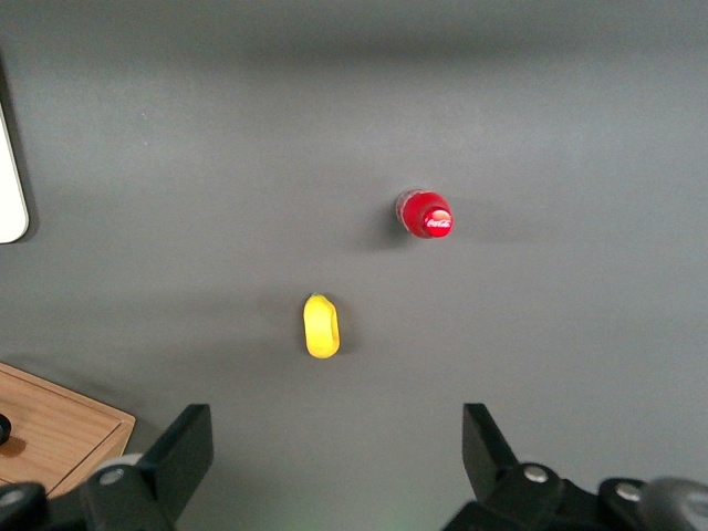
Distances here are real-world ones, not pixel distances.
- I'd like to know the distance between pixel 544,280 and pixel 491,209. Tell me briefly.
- Close to 5.0 inches.
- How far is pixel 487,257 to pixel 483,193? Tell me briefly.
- 3.4 inches or so.
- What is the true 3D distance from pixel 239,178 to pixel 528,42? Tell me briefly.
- Around 15.5 inches.
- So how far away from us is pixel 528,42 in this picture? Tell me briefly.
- Roughly 21.2 inches.
